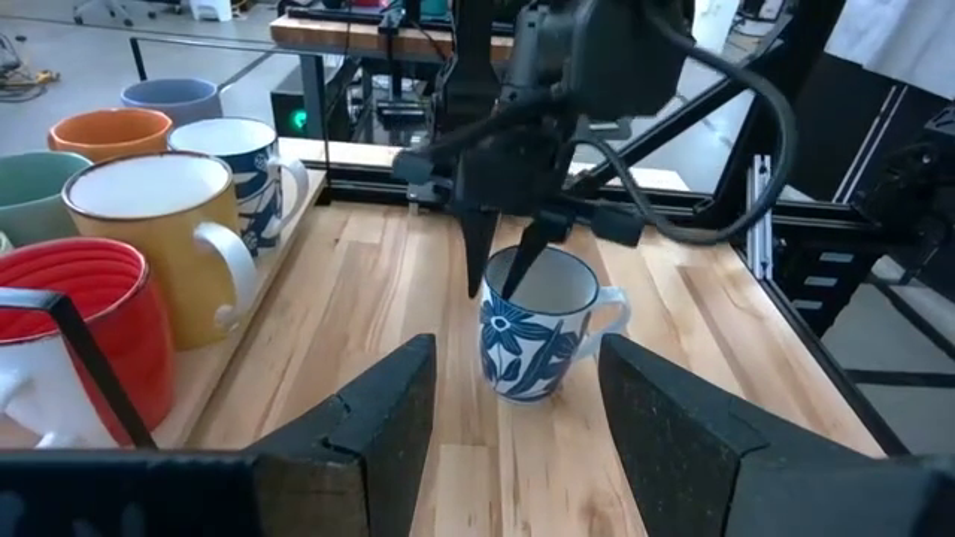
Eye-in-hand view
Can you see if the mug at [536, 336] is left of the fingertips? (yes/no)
no
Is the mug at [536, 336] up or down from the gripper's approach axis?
down
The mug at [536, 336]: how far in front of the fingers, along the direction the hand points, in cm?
20.6 centimeters
